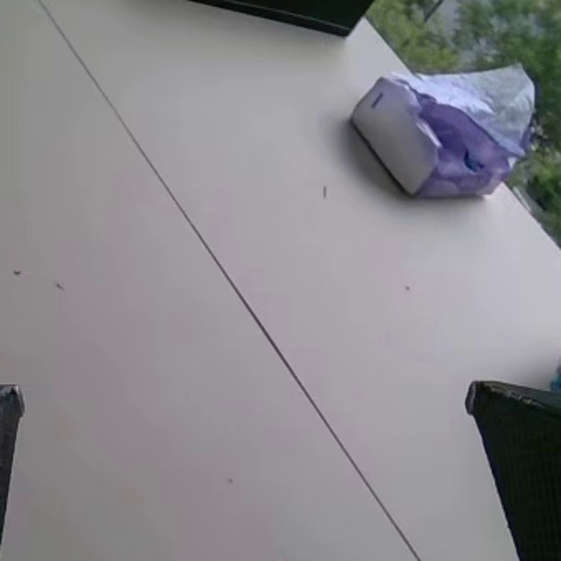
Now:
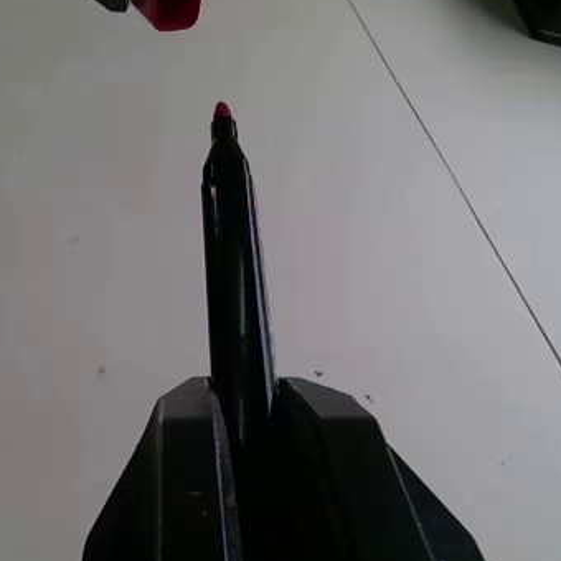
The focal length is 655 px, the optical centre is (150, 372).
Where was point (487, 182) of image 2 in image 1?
[143, 117]
